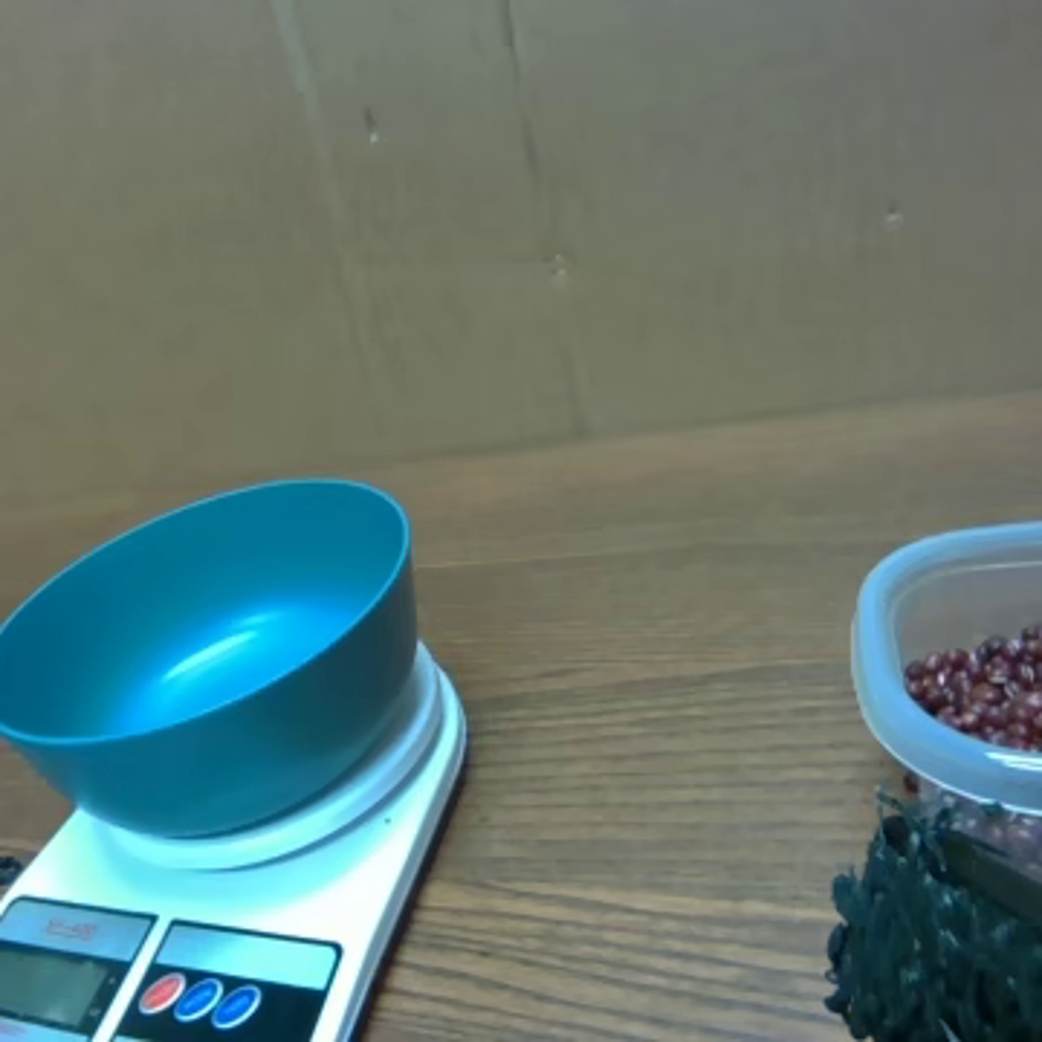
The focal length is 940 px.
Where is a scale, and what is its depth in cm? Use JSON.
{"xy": [157, 939], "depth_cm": 31.6}
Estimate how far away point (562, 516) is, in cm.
55.2
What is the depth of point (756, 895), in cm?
29.3
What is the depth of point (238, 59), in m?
0.60
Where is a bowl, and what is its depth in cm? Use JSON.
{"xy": [195, 670], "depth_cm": 41.8}
